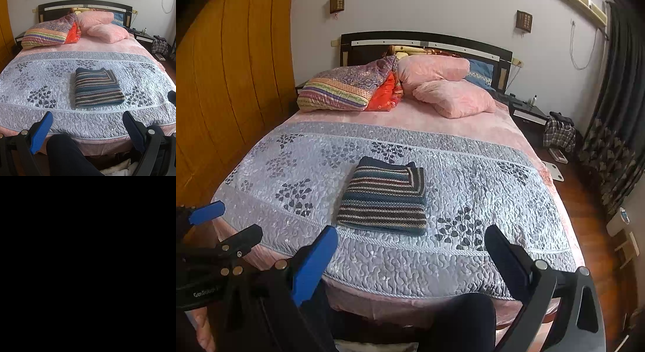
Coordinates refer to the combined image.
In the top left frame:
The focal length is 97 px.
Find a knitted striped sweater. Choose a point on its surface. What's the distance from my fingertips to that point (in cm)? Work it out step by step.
Where the fingertips would meet: at (87, 109), depth ≈ 13.1 cm
Knitted striped sweater: at (97, 88), depth ≈ 52.2 cm
Forward = object depth - fingertip depth = 52.2 - 13.1 = 39.1 cm
Right of the fingertips ≈ 5.2 cm
Down from the fingertips ≈ -1.4 cm
Distance = √(forward² + right² + down²) = √(39.1² + 5.2² + (-1.4)²) = 39.5 cm
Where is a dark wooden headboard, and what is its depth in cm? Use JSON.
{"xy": [84, 5], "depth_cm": 140.6}
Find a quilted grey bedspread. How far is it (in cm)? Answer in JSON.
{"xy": [40, 76], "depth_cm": 64.6}
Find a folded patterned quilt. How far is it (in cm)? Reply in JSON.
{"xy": [49, 31], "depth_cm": 85.7}
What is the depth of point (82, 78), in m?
0.56
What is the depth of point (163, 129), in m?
0.41
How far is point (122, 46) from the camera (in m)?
1.06
